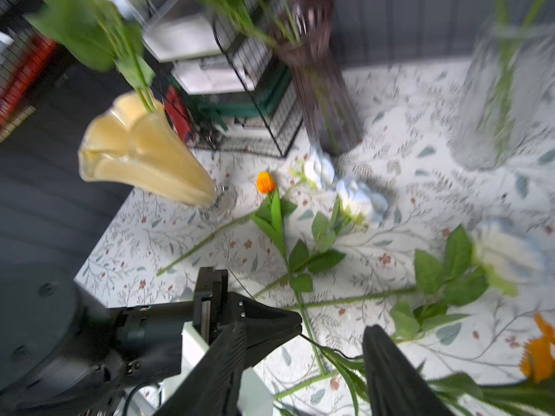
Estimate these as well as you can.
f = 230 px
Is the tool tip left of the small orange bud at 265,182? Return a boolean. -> false
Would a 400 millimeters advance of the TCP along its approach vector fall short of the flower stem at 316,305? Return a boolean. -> false
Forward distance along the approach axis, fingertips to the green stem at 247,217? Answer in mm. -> 343 millimeters or so.
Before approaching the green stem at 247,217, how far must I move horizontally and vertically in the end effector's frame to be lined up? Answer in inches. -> Aligning the claw with the green stem at 247,217 in the gripper's own frame takes 5 inches to the left and 6 inches down.
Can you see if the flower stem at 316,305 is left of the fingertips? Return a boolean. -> false
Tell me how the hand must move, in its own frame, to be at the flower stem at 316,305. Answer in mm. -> It's 15 millimeters to the right, 191 millimeters down and 183 millimeters forward in the gripper's frame.
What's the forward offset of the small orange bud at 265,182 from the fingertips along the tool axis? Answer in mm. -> Still 358 millimeters.
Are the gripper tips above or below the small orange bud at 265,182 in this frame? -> The gripper tips appear below the small orange bud at 265,182 in the frame.
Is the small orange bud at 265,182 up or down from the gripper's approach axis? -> Move the gripper down.
